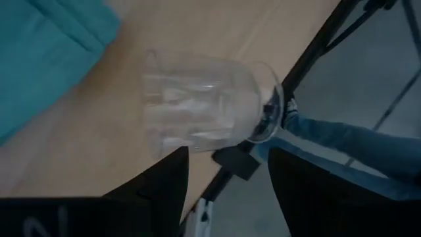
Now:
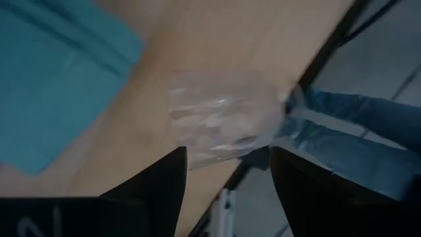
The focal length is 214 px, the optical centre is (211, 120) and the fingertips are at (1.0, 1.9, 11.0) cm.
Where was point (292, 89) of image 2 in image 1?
[275, 87]
